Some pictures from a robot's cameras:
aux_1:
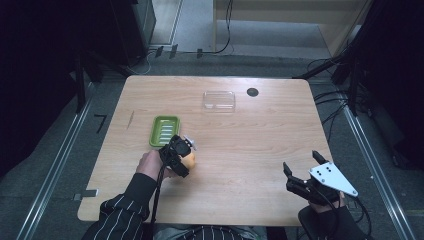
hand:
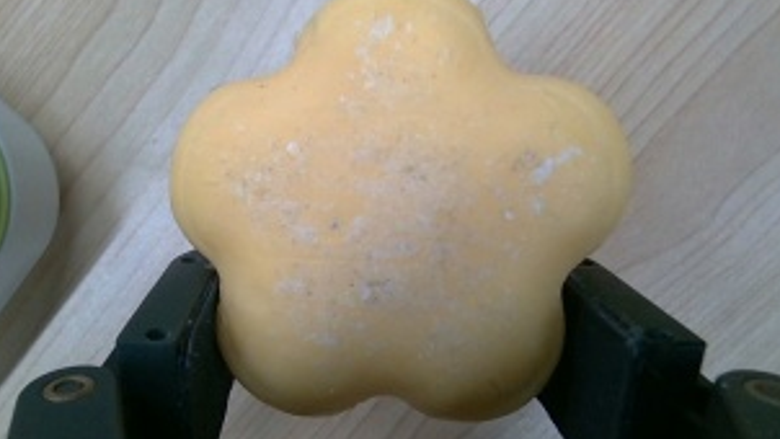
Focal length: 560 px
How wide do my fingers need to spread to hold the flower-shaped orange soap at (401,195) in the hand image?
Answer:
Roughly 6.1 cm.
